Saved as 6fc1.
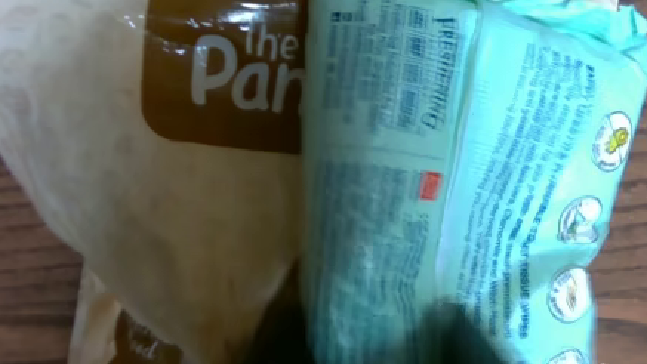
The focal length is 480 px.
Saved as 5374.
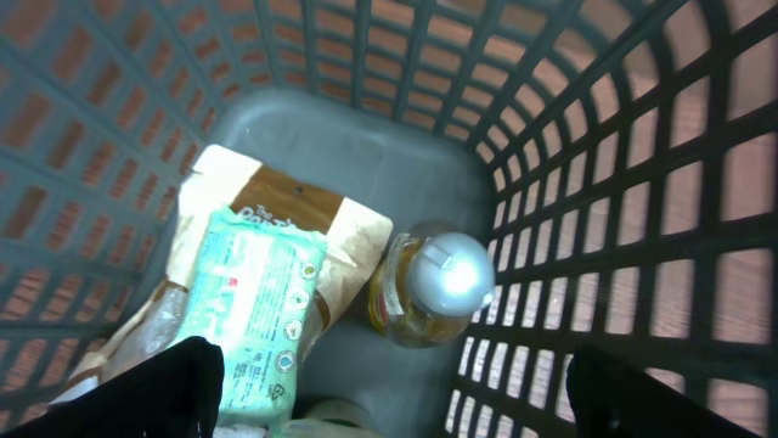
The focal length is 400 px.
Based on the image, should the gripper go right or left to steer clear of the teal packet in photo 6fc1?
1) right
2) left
2)
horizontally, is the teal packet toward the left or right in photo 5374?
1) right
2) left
2)
